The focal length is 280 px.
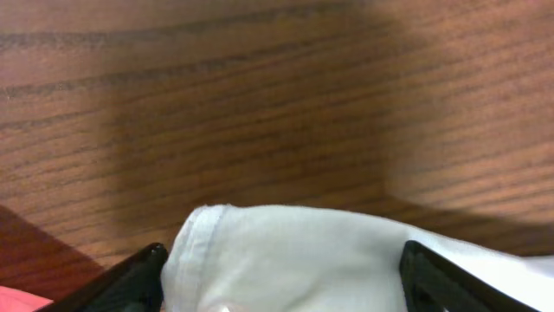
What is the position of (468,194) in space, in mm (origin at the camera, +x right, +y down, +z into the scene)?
(71, 14, 105)

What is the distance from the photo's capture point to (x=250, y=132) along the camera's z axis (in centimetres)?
10.5

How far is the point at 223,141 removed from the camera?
10.5 cm

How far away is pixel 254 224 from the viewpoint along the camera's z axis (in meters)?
0.099

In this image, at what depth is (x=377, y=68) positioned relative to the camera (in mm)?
101

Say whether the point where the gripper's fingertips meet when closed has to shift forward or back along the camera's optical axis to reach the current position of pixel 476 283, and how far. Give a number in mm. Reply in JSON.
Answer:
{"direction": "back", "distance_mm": 31}

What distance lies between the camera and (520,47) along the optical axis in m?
0.098

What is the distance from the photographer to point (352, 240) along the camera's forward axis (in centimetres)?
9.7

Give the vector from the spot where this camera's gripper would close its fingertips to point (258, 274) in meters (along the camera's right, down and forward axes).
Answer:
(-0.006, 0.007, 0.003)

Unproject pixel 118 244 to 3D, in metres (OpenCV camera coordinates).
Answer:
(-0.064, 0.035, 0.111)

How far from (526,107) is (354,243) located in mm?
79

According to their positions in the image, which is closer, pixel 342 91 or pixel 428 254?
pixel 428 254

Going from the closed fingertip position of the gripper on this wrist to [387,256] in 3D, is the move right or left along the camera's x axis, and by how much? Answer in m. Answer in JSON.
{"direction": "right", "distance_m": 0.038}

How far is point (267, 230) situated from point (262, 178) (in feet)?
0.063

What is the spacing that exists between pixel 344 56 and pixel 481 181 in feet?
0.227

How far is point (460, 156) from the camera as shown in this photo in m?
0.103

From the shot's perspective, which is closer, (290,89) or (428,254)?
(428,254)

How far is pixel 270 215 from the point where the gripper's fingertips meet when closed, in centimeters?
1.4

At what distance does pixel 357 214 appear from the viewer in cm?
10.0

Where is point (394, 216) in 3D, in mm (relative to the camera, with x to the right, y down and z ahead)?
(44, 23, 107)

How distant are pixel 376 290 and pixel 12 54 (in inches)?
6.24

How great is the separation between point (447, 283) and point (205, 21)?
4.33 inches

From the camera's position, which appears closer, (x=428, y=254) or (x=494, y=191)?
(x=428, y=254)

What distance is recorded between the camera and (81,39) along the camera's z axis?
0.103 meters

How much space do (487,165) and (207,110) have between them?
0.348 ft
